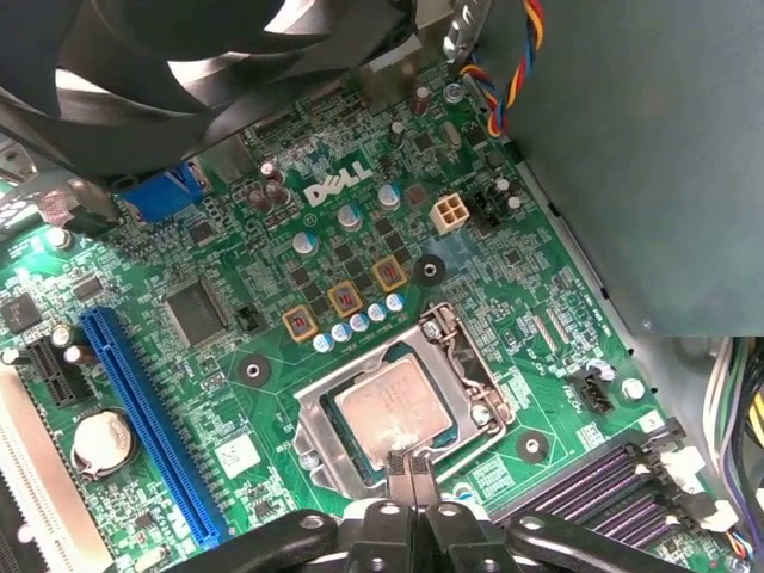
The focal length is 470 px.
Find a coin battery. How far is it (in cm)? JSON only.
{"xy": [102, 443], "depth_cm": 16.3}
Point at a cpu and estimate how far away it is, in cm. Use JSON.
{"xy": [393, 407], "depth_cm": 16.6}
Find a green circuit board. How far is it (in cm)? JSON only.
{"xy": [216, 359], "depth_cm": 17.3}
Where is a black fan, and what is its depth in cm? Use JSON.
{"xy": [180, 61], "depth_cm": 9.5}
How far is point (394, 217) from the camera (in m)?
0.18
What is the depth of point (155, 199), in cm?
16.5
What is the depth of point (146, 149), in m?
0.12
